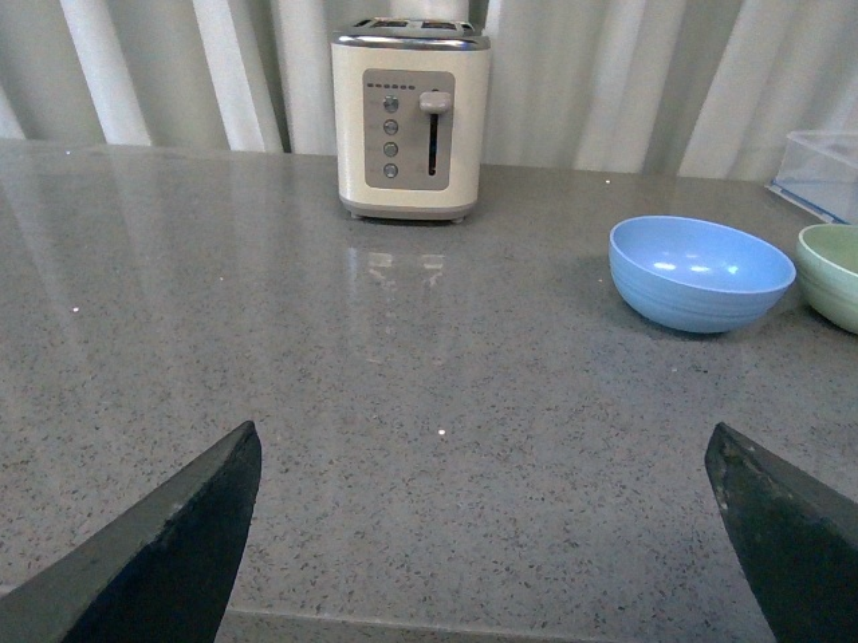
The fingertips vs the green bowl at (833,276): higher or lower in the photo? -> The fingertips are lower in the photo.
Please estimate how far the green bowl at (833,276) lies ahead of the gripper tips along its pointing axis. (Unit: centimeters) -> Approx. 29cm.
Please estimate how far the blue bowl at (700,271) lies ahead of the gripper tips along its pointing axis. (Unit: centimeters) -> Approx. 35cm.
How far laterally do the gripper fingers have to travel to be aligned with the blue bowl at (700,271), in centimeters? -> Close to 23cm right.
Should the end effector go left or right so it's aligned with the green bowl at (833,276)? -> Right.
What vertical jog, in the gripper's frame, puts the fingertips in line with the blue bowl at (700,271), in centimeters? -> The gripper should go 12cm down.
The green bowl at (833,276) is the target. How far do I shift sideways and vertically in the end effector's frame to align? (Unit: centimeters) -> It's 30cm right and 10cm down.
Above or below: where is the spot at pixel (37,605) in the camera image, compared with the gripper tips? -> In the camera image, the spot at pixel (37,605) is below the gripper tips.
